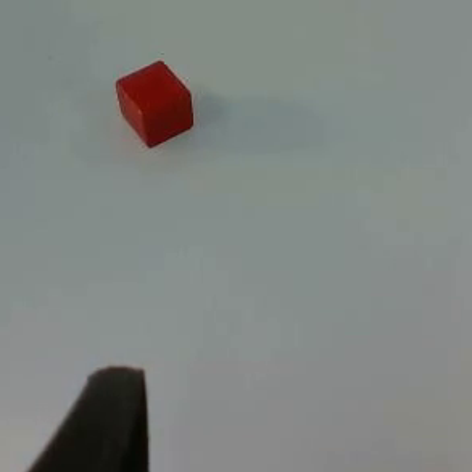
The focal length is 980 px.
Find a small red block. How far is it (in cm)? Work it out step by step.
Pixel: (153, 103)
Edge pixels: (139, 70), (173, 137)
Span in pixels = √((173 − 139)² + (137 − 70)²) = 75 px
Physical span ≈ 4.0 cm
Distance from the camera = focal length × physical span / span in pixels = 980 × 4.0 / 75 = 52.3 cm
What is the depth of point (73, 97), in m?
0.545
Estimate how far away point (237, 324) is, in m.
0.444
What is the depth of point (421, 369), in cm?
42.4
